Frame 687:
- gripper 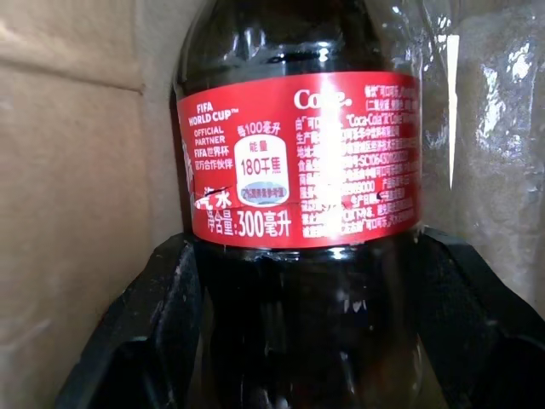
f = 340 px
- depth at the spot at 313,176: 2.7 inches.
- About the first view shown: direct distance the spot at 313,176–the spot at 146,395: 2.1 inches.
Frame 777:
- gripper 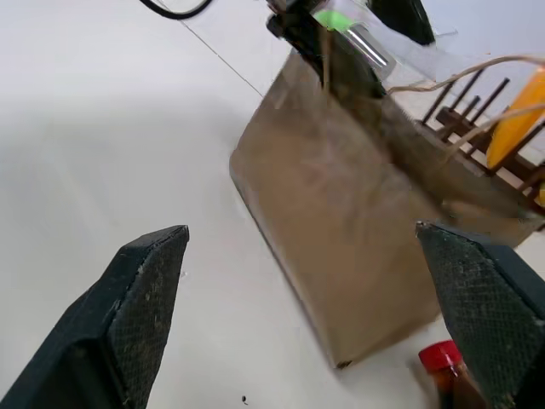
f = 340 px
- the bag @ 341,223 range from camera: 8.7 inches.
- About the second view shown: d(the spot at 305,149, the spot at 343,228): 2.5 inches.
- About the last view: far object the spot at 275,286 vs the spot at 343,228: The spot at 275,286.
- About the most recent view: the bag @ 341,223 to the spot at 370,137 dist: 2.3 inches.
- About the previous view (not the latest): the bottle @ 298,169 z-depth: 2.7 inches.
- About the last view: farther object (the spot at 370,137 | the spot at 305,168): The spot at 305,168.
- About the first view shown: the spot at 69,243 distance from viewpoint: 2.8 inches.
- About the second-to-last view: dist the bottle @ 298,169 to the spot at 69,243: 2.0 inches.
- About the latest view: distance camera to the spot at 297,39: 8.9 inches.
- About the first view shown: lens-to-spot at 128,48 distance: 3.2 inches.
